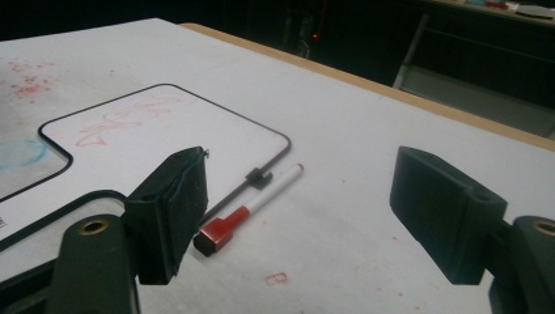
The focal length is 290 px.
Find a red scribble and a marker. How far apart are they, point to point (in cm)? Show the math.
Red scribble: pixel (127, 118), depth ~ 29.9 cm
Marker: pixel (215, 236), depth ~ 19.1 cm
Gap in the image plane ~ 15.0 cm
Depth gap = 29.9 - 19.1 = 10.8 cm
Distance = sqrt(gap in the image plane**2 + depth gap**2) = sqrt(15.0**2 + 10.8**2) = 18.5 cm
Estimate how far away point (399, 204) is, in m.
0.09
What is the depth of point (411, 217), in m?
0.09
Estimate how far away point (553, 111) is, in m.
1.31
